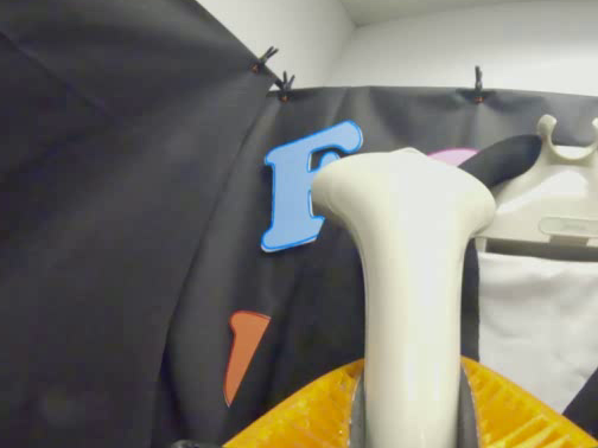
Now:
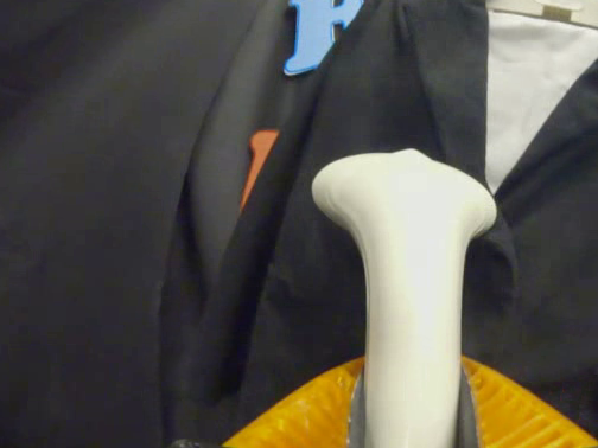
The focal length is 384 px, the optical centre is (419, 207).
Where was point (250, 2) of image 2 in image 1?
[224, 156]
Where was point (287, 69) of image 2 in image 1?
[265, 244]
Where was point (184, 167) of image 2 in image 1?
[162, 340]
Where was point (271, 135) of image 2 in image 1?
[255, 320]
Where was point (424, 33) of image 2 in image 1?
hidden
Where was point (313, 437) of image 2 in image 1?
on the gripper
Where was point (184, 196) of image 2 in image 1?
[165, 368]
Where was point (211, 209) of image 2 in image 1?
[194, 385]
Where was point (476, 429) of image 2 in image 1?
on the gripper
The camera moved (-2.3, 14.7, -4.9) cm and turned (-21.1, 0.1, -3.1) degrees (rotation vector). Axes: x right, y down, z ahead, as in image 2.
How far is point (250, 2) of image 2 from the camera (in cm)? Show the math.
Same point in image 1: (224, 156)
Lens distortion: too large to triangulate
Depth ≈ 79.6 cm
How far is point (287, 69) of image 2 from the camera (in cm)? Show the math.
Same point in image 1: (265, 244)
Lens distortion: too large to triangulate
Depth ≈ 81.7 cm
